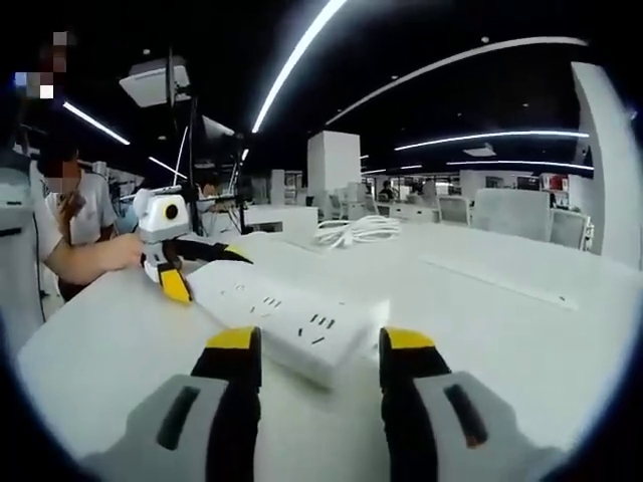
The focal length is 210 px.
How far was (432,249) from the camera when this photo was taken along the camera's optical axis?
1.400 ft

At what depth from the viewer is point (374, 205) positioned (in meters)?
3.328

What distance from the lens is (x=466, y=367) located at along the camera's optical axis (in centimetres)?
9.7

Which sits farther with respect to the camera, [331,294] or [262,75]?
[262,75]

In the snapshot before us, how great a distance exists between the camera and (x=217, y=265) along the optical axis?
0.753 ft

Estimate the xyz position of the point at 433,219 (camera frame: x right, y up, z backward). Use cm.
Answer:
(135.6, 23.7, -229.6)

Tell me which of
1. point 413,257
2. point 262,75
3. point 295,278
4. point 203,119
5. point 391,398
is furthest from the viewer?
point 262,75

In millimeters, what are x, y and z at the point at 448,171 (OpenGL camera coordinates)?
(3030, 1612, -4195)

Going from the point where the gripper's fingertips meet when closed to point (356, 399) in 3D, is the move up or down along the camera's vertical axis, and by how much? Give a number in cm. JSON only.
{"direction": "down", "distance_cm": 3.2}

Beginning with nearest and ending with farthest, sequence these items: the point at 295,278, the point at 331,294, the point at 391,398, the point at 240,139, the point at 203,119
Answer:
the point at 391,398 < the point at 331,294 < the point at 295,278 < the point at 203,119 < the point at 240,139

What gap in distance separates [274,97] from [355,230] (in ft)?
11.544

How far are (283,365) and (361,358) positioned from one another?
0.169 feet

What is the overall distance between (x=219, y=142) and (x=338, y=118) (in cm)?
336.7

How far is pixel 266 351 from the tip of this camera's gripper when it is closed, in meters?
0.054

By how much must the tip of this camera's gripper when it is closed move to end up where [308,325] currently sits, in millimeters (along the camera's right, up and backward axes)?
(-19, 0, 0)

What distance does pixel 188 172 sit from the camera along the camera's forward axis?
841 mm

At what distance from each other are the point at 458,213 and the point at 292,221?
1.852 metres

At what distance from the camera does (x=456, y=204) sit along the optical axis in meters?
2.010

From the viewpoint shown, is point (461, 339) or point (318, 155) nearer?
point (461, 339)

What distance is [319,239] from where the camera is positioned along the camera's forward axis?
0.469 m

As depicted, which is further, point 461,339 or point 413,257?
point 413,257

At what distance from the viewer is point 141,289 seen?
0.205m

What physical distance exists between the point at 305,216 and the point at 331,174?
2.247m

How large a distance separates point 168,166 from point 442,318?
5578mm

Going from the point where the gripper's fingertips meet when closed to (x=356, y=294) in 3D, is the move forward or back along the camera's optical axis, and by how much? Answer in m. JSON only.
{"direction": "forward", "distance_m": 0.101}

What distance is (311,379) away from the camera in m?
0.107

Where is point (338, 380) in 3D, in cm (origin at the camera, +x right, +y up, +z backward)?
(1.0, -8.5, -10.7)
